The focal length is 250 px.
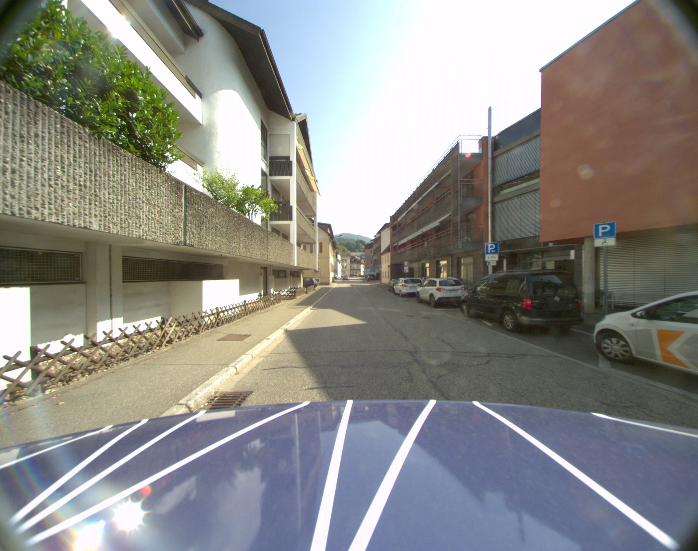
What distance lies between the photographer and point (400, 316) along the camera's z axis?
407 inches

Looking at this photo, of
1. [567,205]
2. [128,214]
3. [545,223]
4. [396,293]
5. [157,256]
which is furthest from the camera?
[396,293]

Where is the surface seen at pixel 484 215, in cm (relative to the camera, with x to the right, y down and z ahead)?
(870, -408, 1590)

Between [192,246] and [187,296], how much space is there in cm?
219

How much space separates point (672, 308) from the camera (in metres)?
3.82

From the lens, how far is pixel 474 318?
10059mm

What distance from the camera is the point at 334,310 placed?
1259 cm

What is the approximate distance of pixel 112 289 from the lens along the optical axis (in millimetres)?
5147

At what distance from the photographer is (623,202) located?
27.3 ft

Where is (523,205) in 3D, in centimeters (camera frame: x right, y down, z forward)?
(988, -414, 1402)

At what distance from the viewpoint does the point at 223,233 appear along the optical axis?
6732mm

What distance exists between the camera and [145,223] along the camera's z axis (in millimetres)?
4203

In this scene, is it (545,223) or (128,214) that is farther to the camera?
(545,223)

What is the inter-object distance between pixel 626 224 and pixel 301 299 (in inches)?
623

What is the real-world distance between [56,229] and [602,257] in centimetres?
1661

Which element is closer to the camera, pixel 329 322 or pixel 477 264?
pixel 329 322

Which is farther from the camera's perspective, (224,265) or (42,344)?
(224,265)

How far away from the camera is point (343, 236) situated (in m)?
38.9

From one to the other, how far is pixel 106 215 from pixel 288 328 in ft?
16.8

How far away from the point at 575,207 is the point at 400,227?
27.8 meters

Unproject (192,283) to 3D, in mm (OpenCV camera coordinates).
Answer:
(-5281, 166, 8198)

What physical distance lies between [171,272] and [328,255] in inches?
1298

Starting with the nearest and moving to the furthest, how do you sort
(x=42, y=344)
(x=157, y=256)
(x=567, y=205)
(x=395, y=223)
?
1. (x=42, y=344)
2. (x=157, y=256)
3. (x=567, y=205)
4. (x=395, y=223)
